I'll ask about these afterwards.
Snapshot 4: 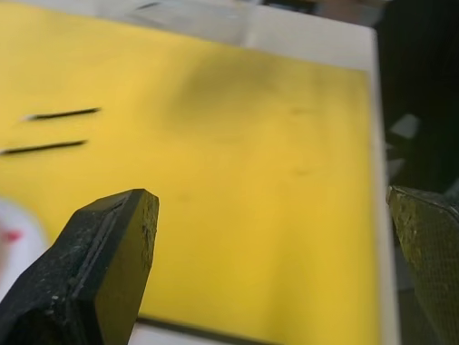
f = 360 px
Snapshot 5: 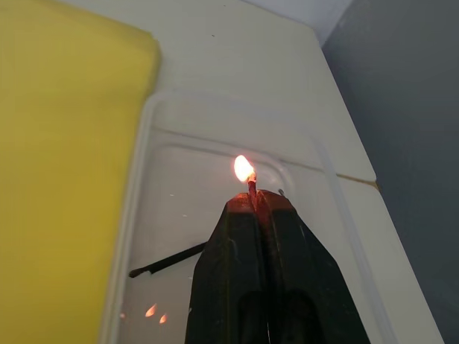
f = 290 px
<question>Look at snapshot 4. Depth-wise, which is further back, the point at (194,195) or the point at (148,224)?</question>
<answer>point at (194,195)</answer>
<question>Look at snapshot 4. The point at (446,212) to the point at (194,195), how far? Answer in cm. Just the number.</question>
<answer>18.4</answer>
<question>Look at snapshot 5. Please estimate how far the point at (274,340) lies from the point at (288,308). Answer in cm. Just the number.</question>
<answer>1.0</answer>
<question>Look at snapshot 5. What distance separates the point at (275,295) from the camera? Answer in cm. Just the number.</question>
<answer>6.2</answer>
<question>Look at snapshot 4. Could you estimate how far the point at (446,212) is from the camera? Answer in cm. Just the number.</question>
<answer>7.3</answer>
